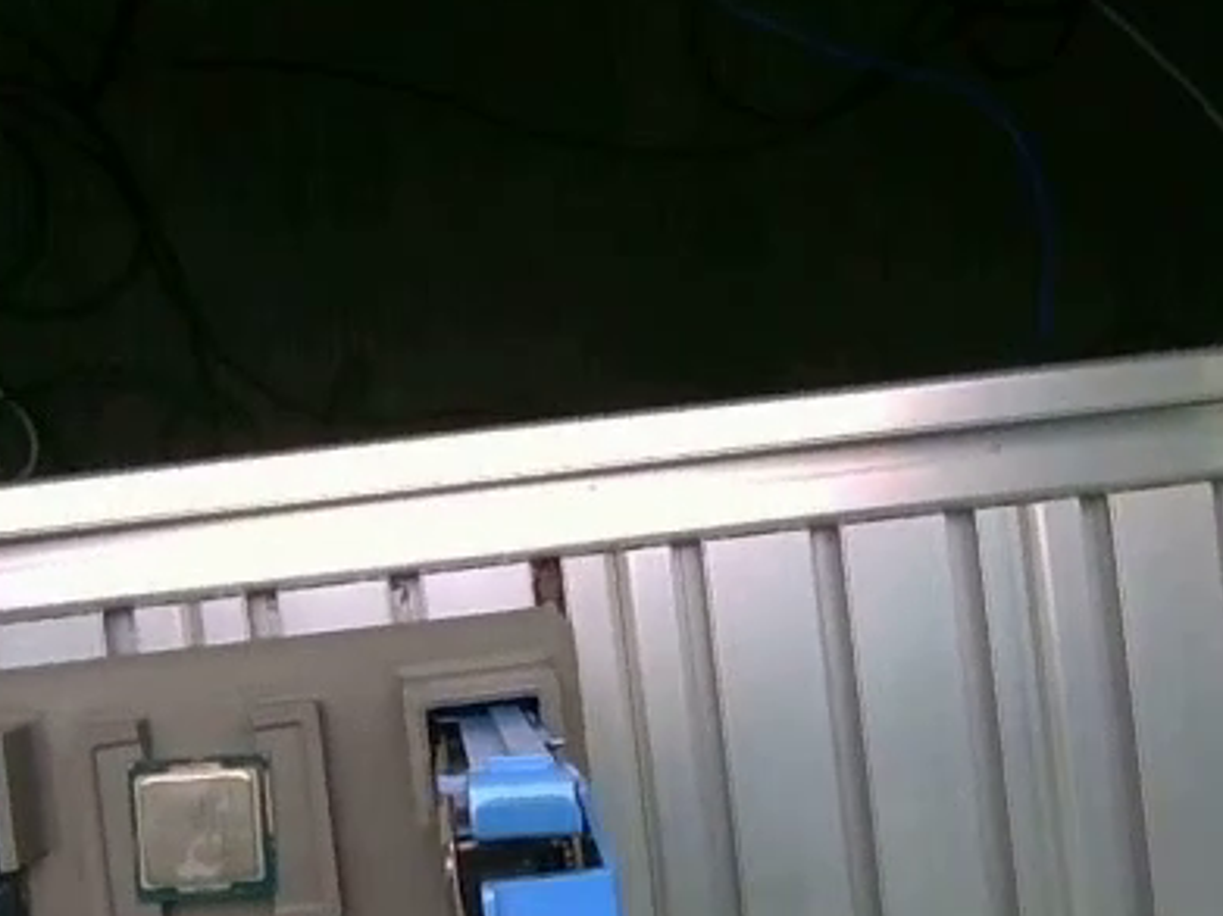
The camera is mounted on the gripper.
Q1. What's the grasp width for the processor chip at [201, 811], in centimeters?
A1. about 3.5 cm

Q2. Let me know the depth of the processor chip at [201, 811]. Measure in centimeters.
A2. about 32.3 cm

